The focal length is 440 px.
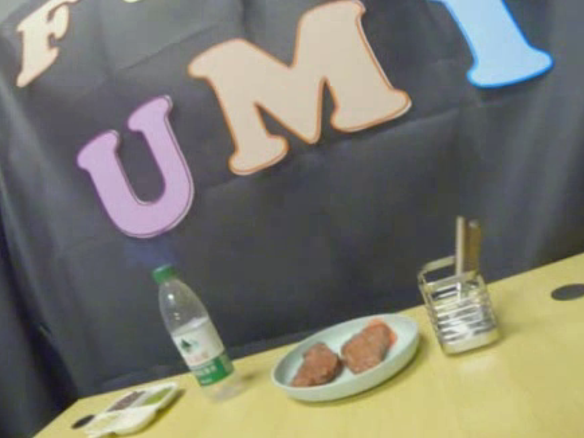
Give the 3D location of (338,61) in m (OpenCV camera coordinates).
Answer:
(0.077, -0.370, 0.840)

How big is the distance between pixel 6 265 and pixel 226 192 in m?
0.698

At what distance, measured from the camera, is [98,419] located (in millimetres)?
625

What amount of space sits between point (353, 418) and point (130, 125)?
0.888m

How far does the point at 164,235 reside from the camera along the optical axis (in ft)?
3.233

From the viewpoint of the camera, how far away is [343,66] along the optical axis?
838 millimetres

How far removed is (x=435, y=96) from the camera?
2.603 feet

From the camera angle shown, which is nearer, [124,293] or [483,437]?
[483,437]

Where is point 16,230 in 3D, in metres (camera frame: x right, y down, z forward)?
(-0.783, -0.014, 1.073)

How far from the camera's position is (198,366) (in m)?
0.599

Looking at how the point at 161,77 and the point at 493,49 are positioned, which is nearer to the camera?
the point at 493,49

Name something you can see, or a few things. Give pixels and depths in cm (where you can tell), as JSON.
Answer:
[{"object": "pale green plate", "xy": [347, 360], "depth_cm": 54.9}, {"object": "clear water bottle", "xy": [193, 329]}, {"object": "wire holder", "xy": [459, 308]}, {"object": "small white dish", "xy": [133, 413], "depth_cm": 62.1}]

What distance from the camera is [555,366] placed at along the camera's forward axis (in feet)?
1.175

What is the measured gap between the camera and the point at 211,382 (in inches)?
23.48

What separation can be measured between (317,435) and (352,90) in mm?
705

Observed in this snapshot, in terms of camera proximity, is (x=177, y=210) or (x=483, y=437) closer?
(x=483, y=437)

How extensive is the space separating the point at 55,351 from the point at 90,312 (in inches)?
7.23

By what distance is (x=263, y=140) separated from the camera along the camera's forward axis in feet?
2.948
